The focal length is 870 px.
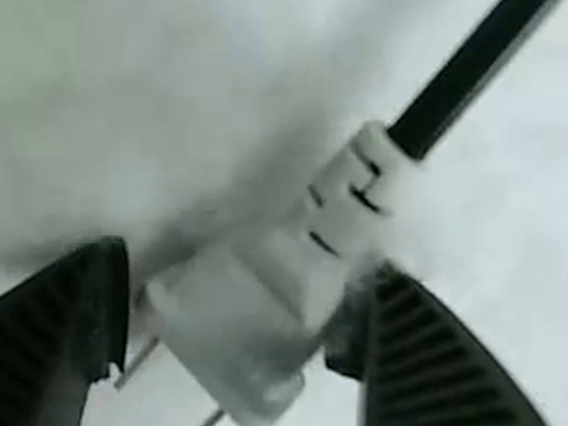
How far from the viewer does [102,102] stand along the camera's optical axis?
10.1 centimetres

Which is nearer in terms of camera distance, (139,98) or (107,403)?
(139,98)

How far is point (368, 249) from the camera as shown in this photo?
0.11 metres

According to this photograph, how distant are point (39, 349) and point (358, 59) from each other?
0.166ft

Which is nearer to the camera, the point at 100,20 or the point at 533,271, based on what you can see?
the point at 100,20

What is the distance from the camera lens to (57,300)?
4.26 inches

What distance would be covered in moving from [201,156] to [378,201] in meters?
0.02

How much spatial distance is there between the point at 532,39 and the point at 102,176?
53 mm

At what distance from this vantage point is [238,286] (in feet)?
0.37

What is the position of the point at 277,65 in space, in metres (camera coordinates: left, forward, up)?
(0.001, 0.101, 0.017)

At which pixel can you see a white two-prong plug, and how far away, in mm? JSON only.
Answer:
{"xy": [248, 318], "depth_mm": 112}

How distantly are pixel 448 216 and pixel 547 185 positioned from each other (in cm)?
1.2

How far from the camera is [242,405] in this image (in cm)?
11.3

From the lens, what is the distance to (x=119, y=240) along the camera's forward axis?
0.11 m

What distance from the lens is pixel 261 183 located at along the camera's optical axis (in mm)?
110

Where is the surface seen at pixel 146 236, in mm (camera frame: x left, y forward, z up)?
(18, 114, -3)

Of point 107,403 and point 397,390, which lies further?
point 107,403

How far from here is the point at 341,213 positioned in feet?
0.34
